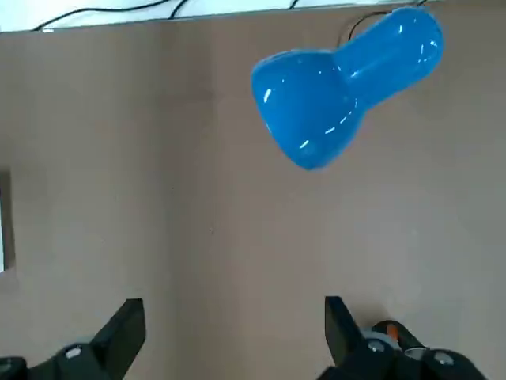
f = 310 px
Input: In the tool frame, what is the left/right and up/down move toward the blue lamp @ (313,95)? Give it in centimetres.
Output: 5.2 centimetres to the right, then 11.7 centimetres up.
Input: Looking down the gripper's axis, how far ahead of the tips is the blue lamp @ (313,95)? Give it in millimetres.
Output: 86 millimetres.
